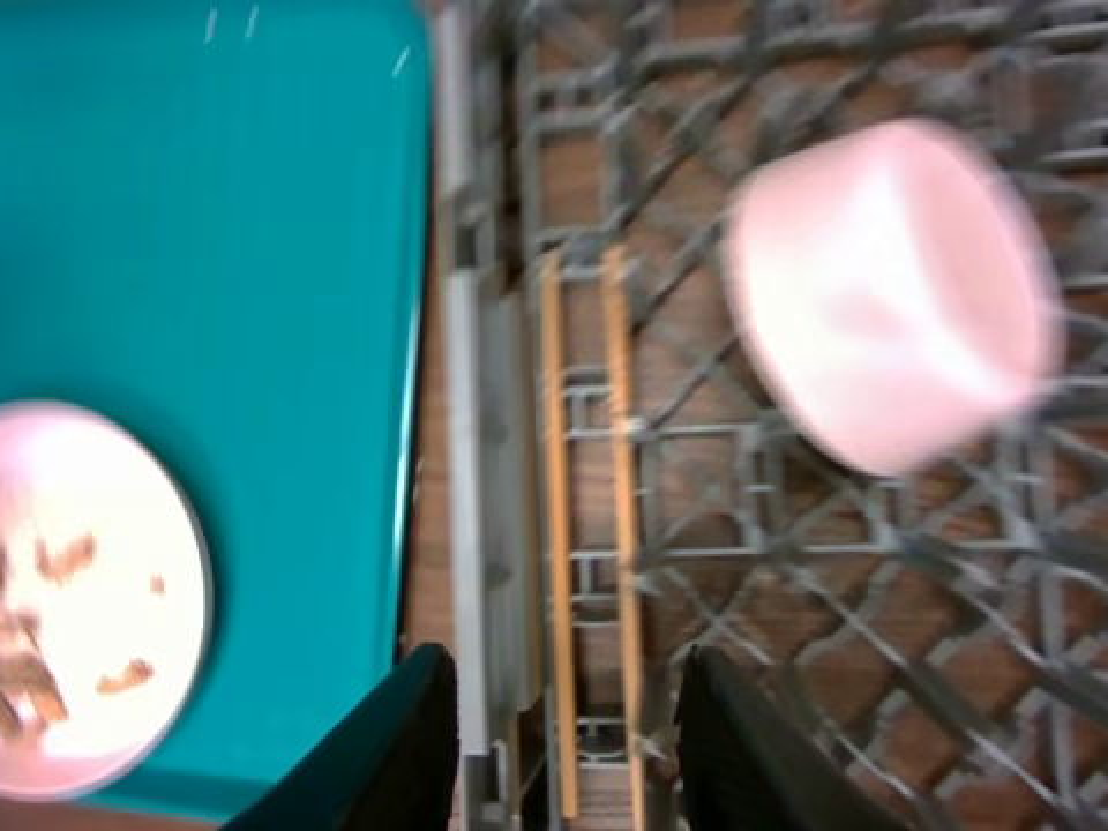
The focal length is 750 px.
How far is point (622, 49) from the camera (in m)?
0.331
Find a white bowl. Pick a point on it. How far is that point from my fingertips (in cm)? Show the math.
Where the fingertips would meet: pixel (564, 687), depth: about 9.5 cm
White bowl: pixel (892, 292), depth: about 20.4 cm
Ahead = object depth - fingertip depth = 20.4 - 9.5 = 10.9 cm
Right of the fingertips: about 9.0 cm
Down from the fingertips: about -6.8 cm
Total distance = sqrt(ahead^2 + right^2 + down^2) = sqrt(10.9^2 + 9.0^2 + (-6.8)^2) = 15.7 cm
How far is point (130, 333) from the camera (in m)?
0.378
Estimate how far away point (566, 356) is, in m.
0.335
